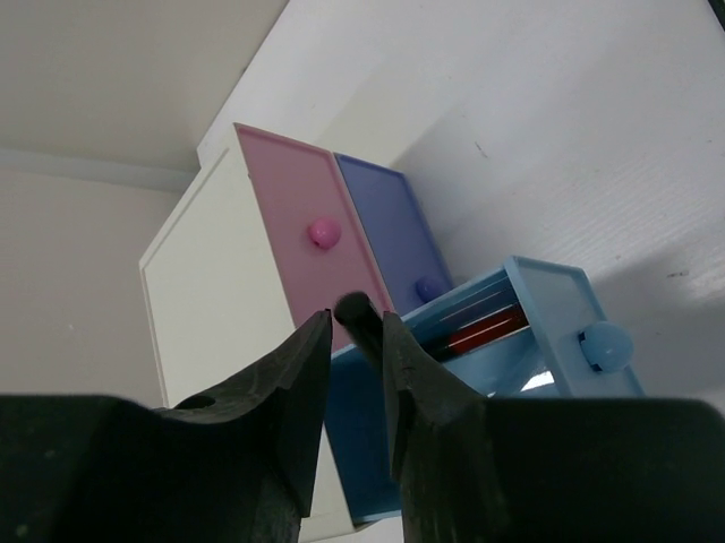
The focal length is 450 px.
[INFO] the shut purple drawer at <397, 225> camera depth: 0.331 m.
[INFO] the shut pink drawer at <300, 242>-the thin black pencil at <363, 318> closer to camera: The thin black pencil.
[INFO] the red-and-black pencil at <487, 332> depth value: 0.221 m.
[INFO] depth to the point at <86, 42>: 0.471 m.
